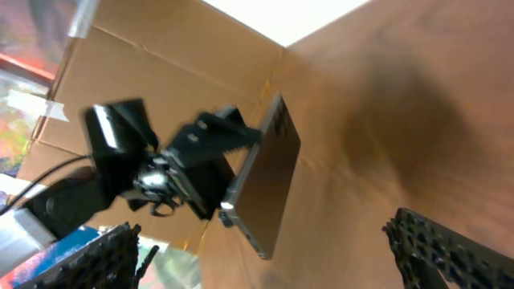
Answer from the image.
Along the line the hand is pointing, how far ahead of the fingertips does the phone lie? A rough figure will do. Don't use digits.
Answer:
eleven centimetres
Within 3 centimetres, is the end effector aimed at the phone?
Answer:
nope
